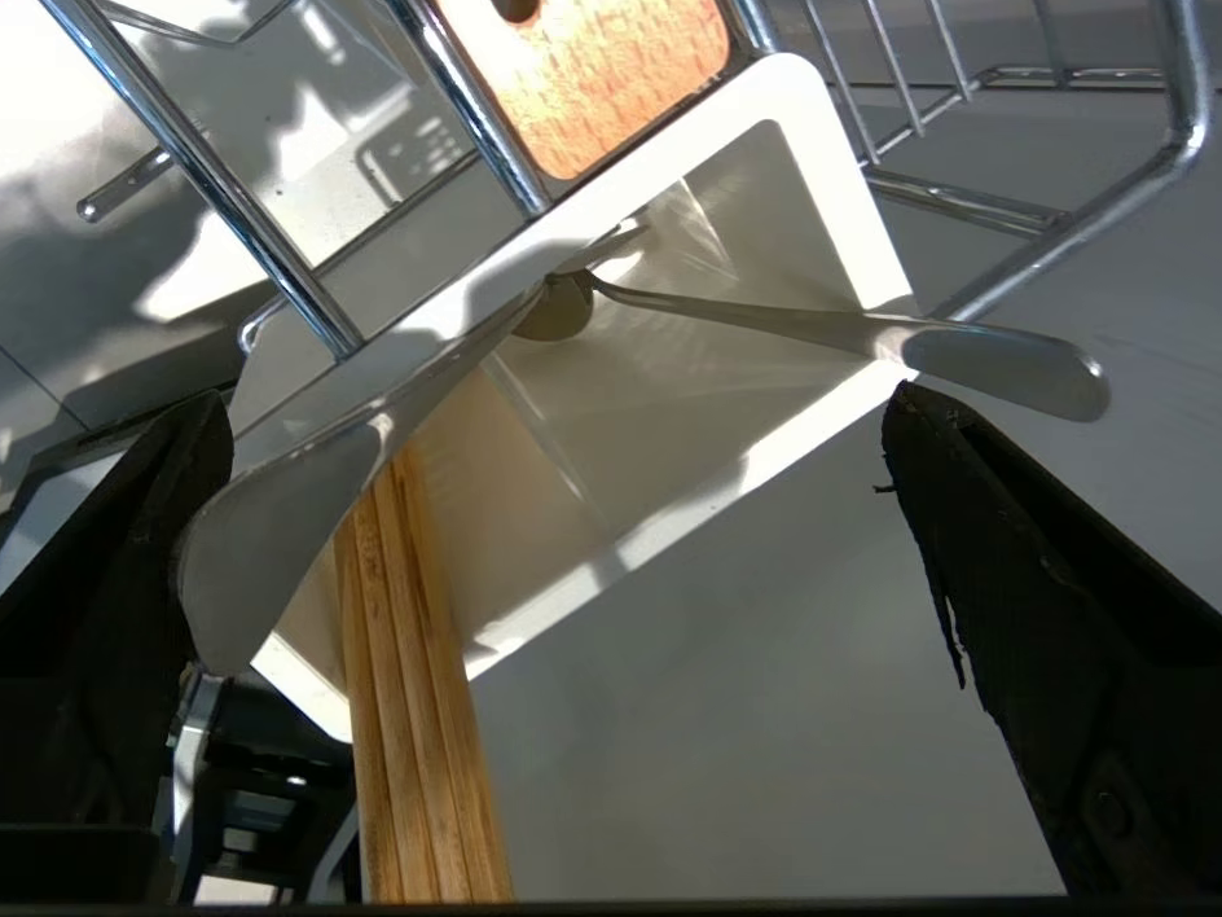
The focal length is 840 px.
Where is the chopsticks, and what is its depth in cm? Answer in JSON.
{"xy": [412, 711], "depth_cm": 17.9}
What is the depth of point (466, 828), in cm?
16.3
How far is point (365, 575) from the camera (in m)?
0.204
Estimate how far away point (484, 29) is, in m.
0.143
